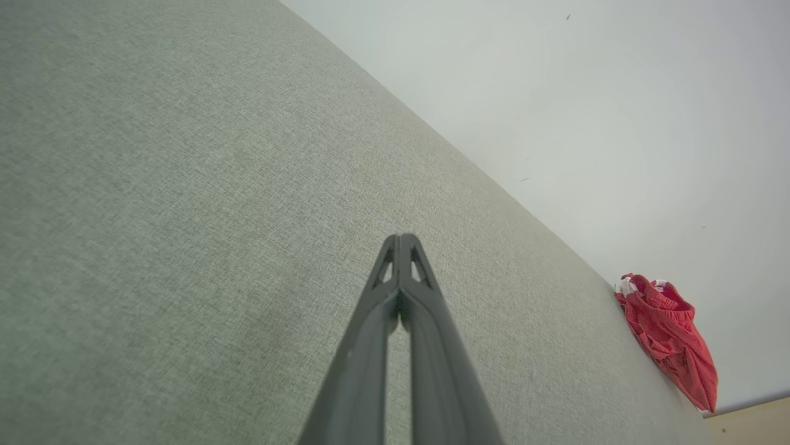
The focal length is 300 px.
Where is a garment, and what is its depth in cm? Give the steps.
Pixel: (659, 314)
Opposite edges: (652, 357), (693, 323)
Size in pixels = sqrt((693 - 652)^2 + (357 - 323)^2) = 53 px
Actual size: about 7.0 cm
Distance = focal length * actual size / size in pixels = 300 * 7.0 / 53 = 39.6 cm
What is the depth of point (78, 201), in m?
0.121
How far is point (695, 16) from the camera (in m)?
0.431
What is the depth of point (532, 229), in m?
0.405
